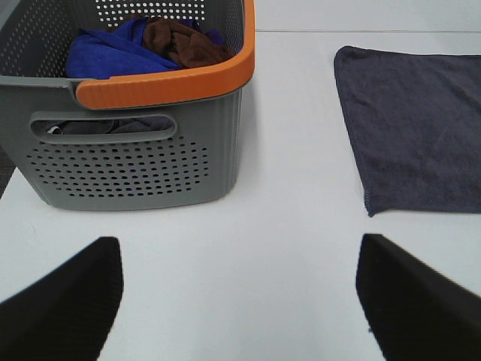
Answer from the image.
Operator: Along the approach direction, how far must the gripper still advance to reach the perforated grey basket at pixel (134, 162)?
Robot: 23.5 centimeters
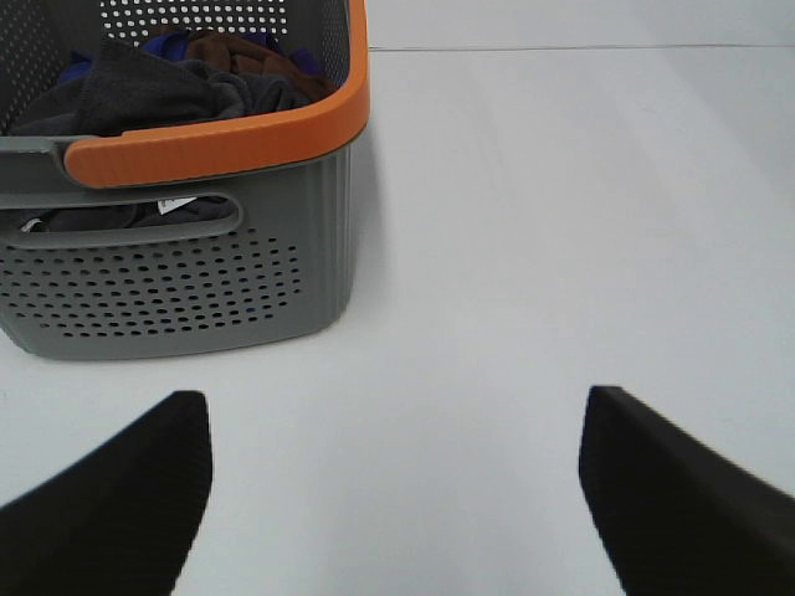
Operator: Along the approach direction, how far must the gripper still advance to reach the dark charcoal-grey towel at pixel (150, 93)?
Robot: 32.1 centimeters
